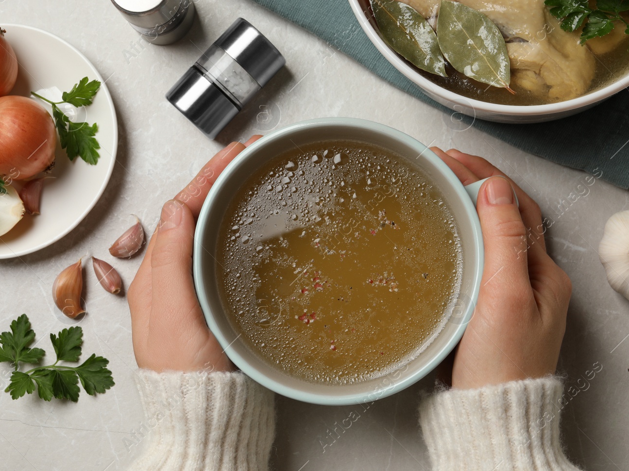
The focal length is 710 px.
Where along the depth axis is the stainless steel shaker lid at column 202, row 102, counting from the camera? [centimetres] 40.3
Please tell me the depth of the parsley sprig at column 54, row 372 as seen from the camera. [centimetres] 41.8
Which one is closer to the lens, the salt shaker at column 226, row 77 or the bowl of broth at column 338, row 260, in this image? bowl of broth
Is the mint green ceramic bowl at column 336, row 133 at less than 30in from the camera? yes
